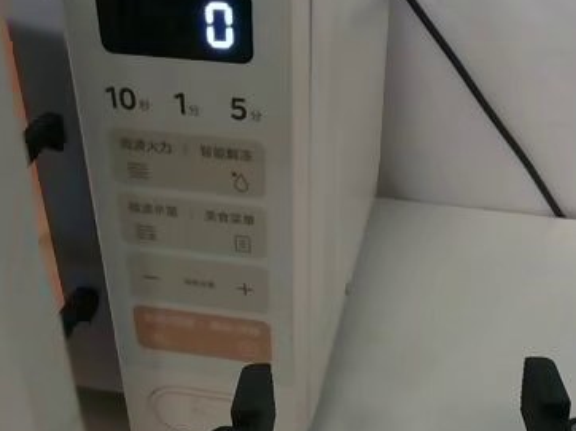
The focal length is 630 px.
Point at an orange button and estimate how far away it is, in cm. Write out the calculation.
Pixel: (163, 328)
Endpoints: (135, 326), (271, 343)
Span in the image = √((271 - 135)² + (343 - 326)²) = 137 px
True span ≈ 5.9 cm
Depth = focal length × true span / span in the image = 630 × 5.9 / 137 = 27.1 cm
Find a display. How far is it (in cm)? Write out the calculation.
Pixel: (151, 21)
Endpoints: (97, 15), (251, 27)
Span in the image = √((251 - 97)² + (27 - 15)²) = 154 px
True span ≈ 5.2 cm
Depth = focal length × true span / span in the image = 630 × 5.2 / 154 = 21.3 cm
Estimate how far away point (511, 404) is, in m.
0.358
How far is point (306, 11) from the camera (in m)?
0.203
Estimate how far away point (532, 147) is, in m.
0.528
